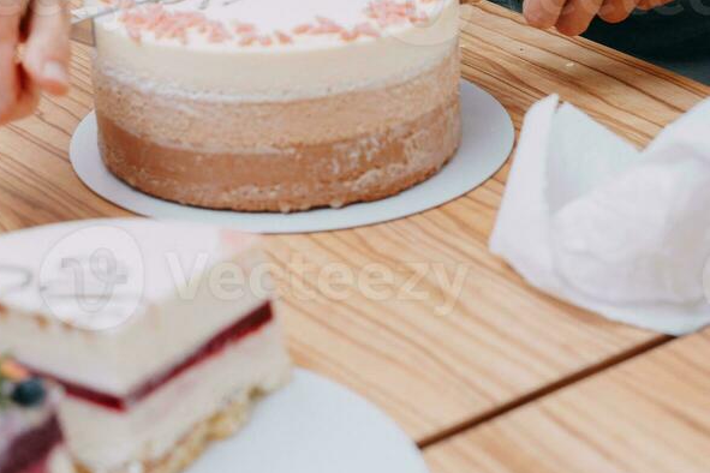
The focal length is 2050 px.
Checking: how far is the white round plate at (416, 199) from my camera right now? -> 104.4 centimeters
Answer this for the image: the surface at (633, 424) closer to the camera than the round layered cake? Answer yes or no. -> yes
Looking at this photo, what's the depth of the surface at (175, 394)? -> 85.9 centimeters
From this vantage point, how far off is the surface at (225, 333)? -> 87.4 centimeters
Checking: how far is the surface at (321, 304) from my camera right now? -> 95.6 centimeters
